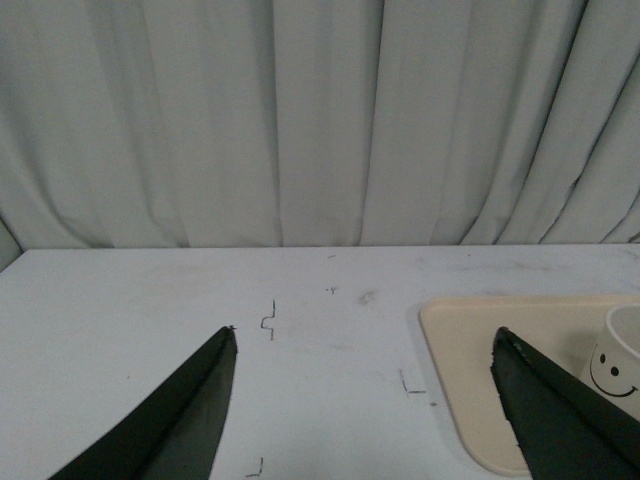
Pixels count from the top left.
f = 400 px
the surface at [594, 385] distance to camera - 35.5 centimetres
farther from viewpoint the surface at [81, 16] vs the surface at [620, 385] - The surface at [81, 16]
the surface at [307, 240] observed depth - 60.2 centimetres
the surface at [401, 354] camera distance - 43.1 centimetres
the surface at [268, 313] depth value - 48.9 centimetres
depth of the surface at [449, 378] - 40.1 centimetres
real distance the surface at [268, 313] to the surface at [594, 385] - 34.0 centimetres
